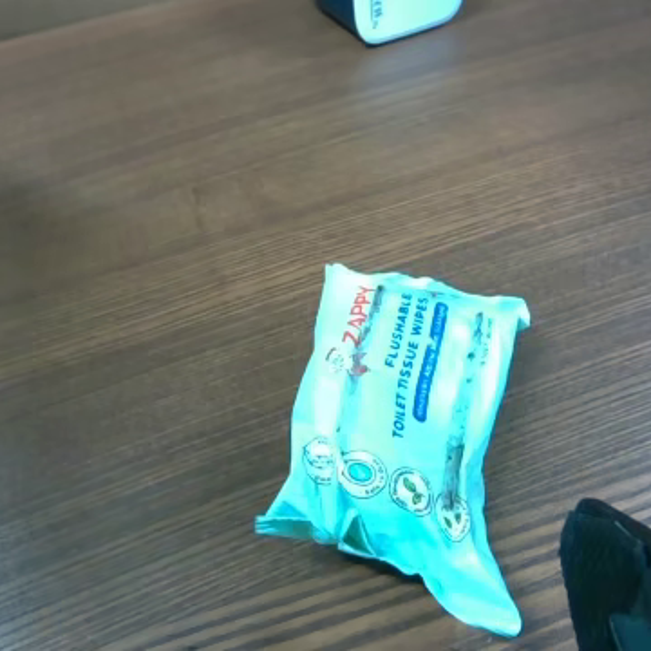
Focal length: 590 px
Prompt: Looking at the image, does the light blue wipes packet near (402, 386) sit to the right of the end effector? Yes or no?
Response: Yes

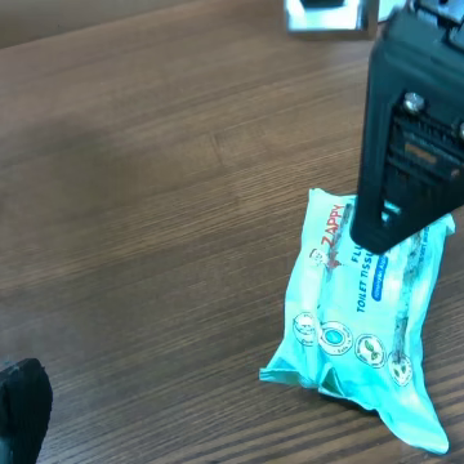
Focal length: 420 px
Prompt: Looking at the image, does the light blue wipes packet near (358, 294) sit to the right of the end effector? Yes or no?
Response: Yes

